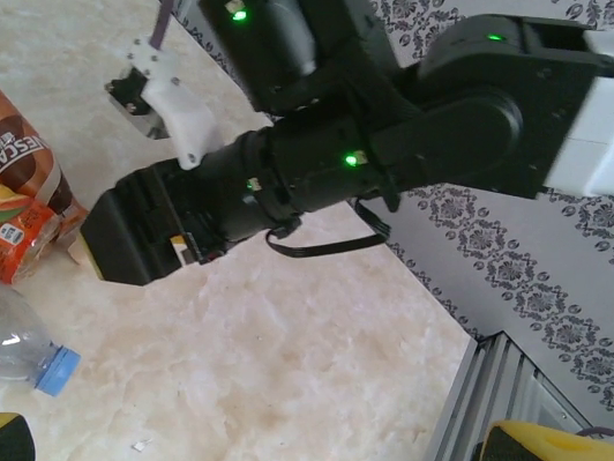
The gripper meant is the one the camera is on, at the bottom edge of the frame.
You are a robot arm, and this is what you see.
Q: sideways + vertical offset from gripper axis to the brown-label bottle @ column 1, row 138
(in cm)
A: 19.3 cm to the left, 1.5 cm up.
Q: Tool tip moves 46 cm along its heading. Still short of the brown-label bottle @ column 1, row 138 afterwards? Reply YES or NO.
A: NO.
